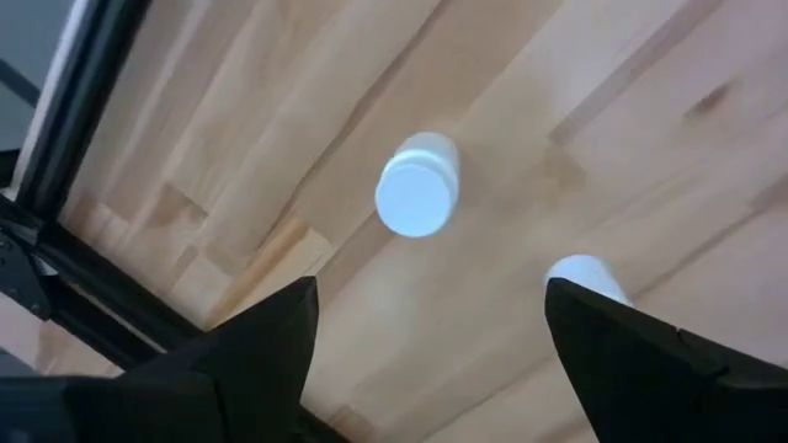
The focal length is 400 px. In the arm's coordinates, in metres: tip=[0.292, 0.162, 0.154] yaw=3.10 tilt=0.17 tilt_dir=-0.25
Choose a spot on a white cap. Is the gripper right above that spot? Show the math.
White cap: at (416, 191)
Going straight down, the gripper lands at: (449, 215)
Error right in the picture: about -0.015 m
Error up in the picture: about 0.010 m
Picture right, in the arm's axes = (cos(yaw), sin(yaw)) = (cos(3.10), sin(3.10)) = (-0.999, 0.042)
Picture up, in the arm's axes = (-sin(yaw), cos(yaw)) = (-0.042, -0.999)
Move = error right * picture right + error up * picture up = -0.015 * (-0.999, 0.042) + 0.010 * (-0.042, -0.999) = (0.015, -0.011) m
Goal = tip + move = (0.292, 0.162) + (0.015, -0.011) = (0.307, 0.151) m
Distance to move = sqrt(0.015^2 + (-0.011)^2) = 0.019 m
Lined up (within 0.02 m)? 0.019 < 0.02, so yes
